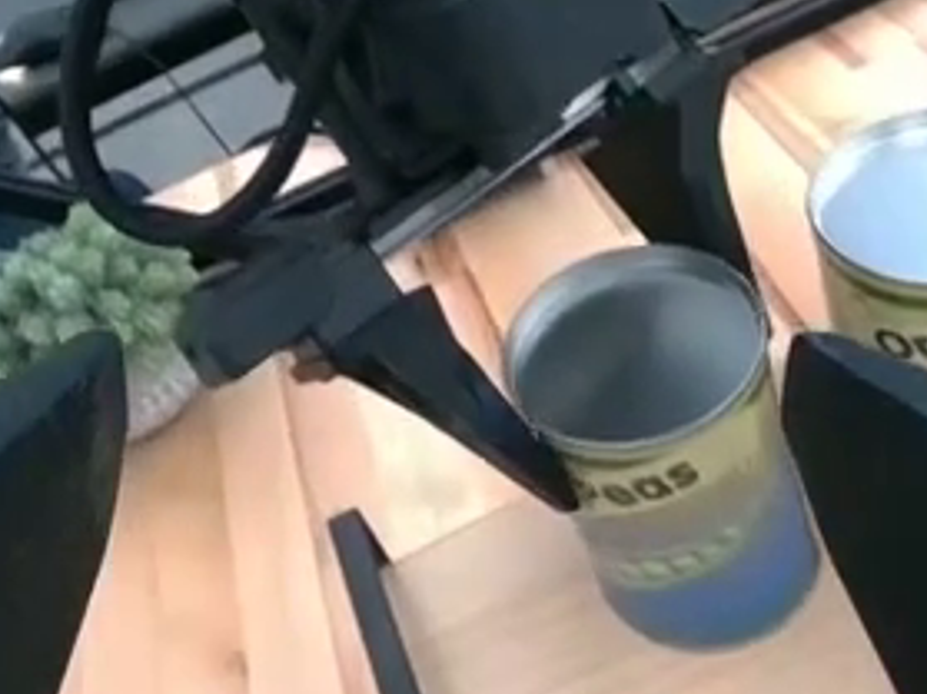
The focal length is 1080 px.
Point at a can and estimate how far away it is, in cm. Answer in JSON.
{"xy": [639, 330], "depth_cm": 27.9}
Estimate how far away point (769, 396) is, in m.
0.267
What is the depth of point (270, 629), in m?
0.539
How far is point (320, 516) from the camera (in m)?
0.583
